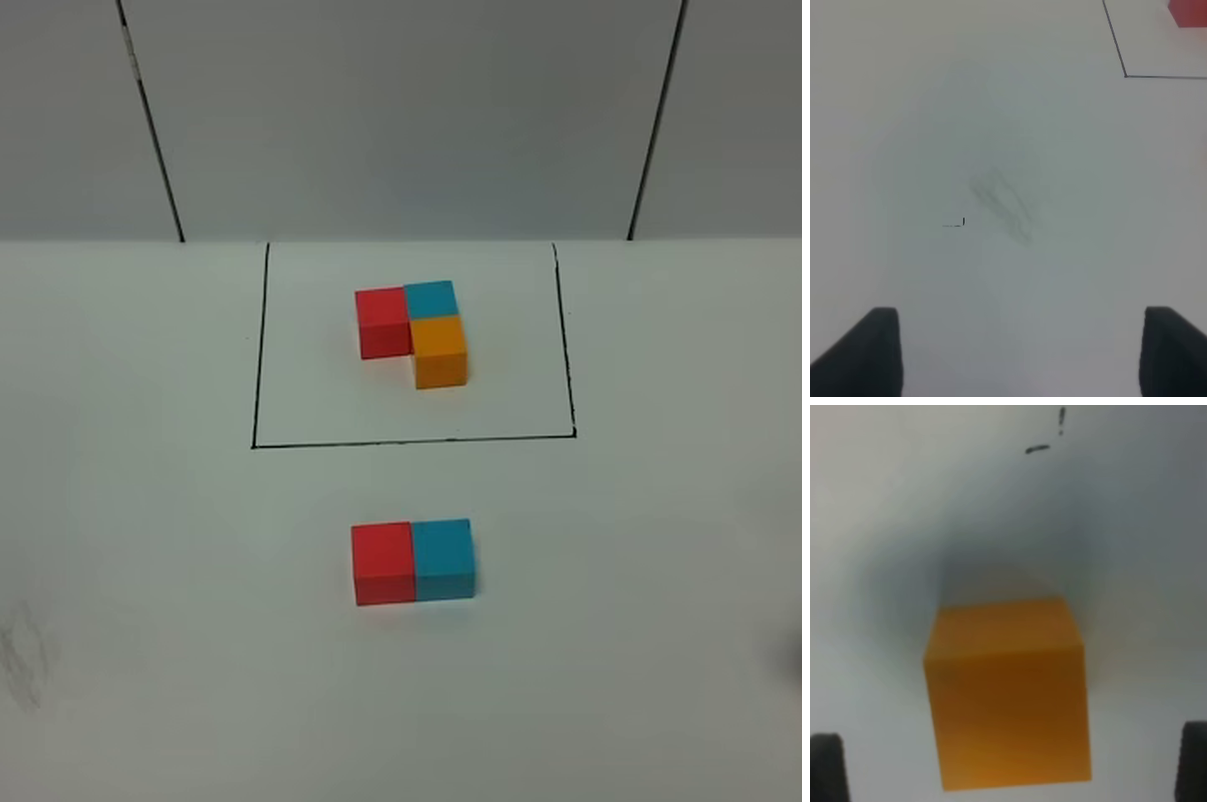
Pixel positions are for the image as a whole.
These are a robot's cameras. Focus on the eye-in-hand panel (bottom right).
In the wrist camera image, what side-to-side and up-down translation aligns the tool tip with the loose orange cube near column 1009, row 692?
0.2 centimeters to the right / 0.8 centimeters up
How far forward along the tool axis does the loose orange cube near column 1009, row 692 sit relative to the gripper's fingertips?
approximately 1.5 centimeters
